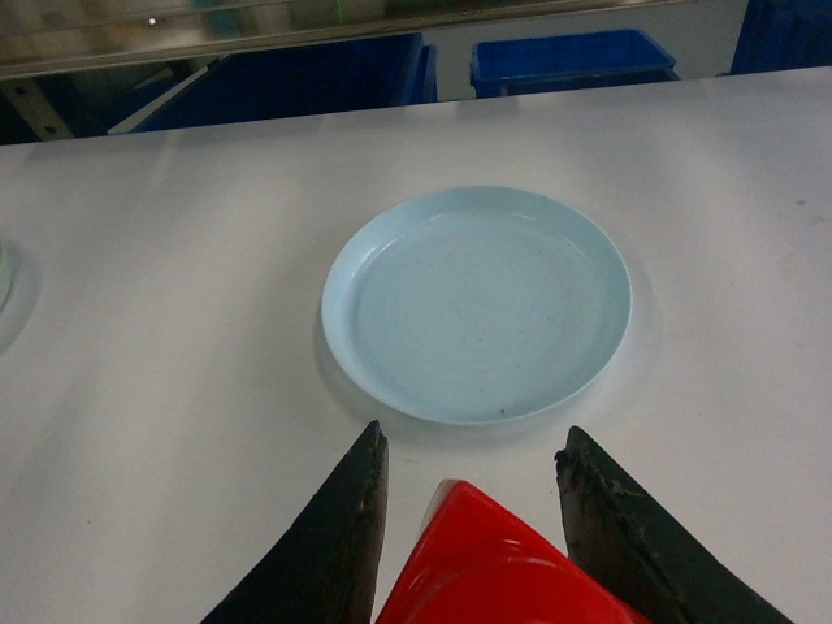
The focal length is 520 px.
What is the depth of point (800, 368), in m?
0.29
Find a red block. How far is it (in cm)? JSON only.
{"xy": [488, 566], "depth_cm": 6.7}
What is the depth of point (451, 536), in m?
0.08
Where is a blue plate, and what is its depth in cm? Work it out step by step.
Pixel: (477, 316)
Edges: (321, 305), (631, 305)
Size in the image = 631 - 321 = 310 px
Actual size: about 18.7 cm
Depth = focal length * actual size / size in the image = 520 * 18.7 / 310 = 31.4 cm
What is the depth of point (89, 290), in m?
0.39
